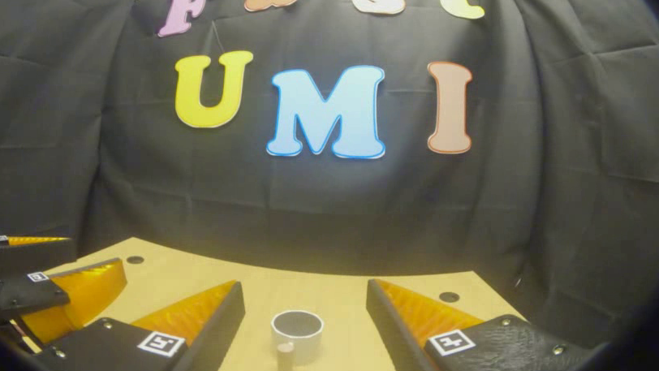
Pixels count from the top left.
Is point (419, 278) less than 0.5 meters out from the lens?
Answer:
no
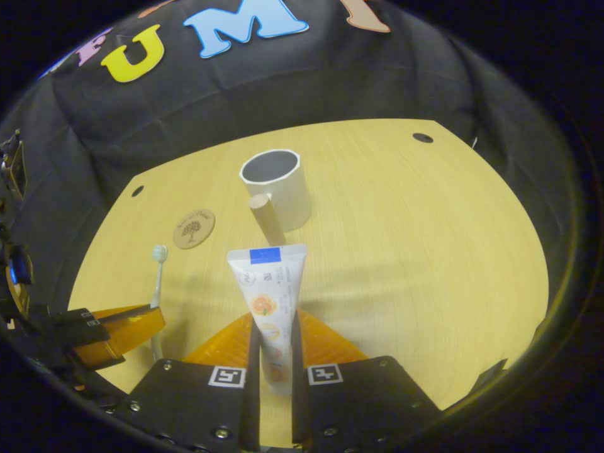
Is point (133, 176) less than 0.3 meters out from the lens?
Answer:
no
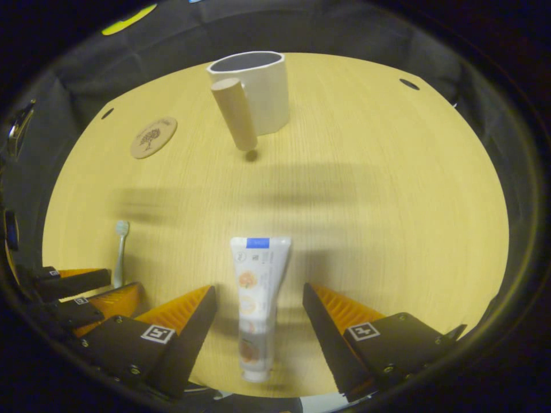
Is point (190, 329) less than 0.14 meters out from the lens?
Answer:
yes
